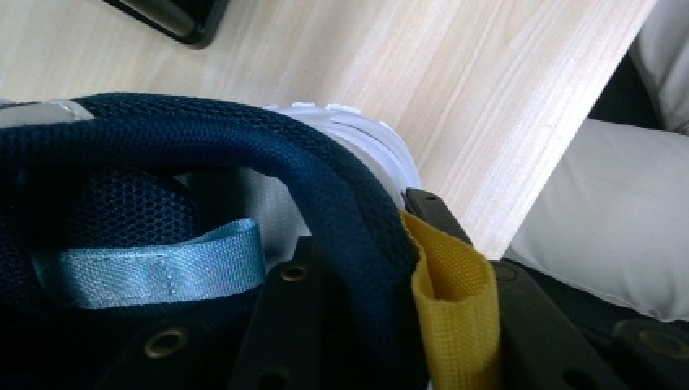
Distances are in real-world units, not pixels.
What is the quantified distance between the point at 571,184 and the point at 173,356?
0.369m

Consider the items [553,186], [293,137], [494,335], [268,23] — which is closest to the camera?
[494,335]

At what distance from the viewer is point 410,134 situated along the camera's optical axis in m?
0.233

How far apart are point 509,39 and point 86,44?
271 millimetres

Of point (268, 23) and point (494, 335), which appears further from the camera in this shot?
point (268, 23)

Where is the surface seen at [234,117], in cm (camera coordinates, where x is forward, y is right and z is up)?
(8.5, -2.6, 1.8)

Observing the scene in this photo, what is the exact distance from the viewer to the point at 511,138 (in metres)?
0.232

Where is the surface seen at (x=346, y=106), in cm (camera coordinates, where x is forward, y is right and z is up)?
(23.0, 0.2, 5.7)

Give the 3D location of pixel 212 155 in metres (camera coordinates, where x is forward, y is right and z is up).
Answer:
(0.085, -0.032, 0.009)

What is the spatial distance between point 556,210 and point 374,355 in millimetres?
330

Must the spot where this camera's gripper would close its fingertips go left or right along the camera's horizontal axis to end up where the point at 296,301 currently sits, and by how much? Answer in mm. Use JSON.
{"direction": "left", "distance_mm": 20}

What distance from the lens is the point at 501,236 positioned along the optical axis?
0.244 meters

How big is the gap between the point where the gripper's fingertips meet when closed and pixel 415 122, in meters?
0.136

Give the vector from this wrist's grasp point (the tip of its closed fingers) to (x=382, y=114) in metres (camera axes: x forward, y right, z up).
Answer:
(0.119, 0.015, 0.059)

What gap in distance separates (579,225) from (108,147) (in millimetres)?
378

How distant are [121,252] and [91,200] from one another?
0.015 meters

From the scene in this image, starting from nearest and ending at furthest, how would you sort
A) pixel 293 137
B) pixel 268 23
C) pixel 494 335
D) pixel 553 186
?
pixel 494 335 → pixel 293 137 → pixel 268 23 → pixel 553 186

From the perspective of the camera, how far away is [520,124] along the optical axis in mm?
230

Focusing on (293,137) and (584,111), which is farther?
(584,111)

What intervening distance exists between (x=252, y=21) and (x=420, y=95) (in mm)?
117

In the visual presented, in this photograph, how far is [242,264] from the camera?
9.7 cm

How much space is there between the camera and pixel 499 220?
241 mm

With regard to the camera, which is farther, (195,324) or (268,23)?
(268,23)

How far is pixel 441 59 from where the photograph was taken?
0.224 meters

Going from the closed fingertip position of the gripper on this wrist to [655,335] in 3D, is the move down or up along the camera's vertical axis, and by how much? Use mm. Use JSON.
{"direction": "down", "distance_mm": 17}

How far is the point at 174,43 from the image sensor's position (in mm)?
224

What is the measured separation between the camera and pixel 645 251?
1.058 ft
